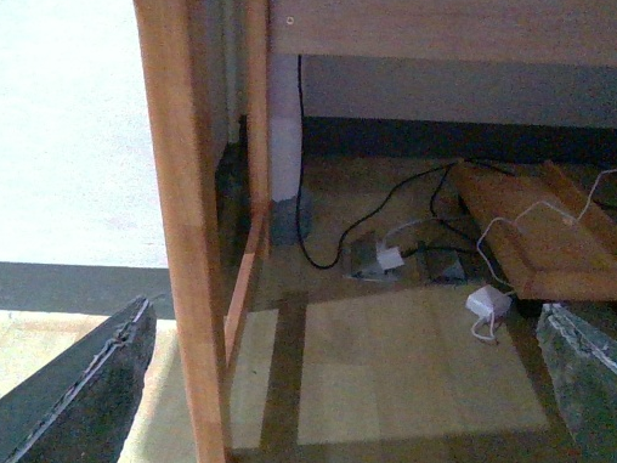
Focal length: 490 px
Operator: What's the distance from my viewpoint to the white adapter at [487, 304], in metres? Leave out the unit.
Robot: 0.878
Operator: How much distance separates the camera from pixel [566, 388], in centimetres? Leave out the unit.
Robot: 9.3
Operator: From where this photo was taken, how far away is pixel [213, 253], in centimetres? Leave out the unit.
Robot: 42.8
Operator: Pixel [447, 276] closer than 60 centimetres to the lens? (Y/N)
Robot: N
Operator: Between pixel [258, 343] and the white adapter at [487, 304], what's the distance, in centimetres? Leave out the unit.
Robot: 41.5
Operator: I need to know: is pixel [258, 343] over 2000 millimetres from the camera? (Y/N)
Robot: N
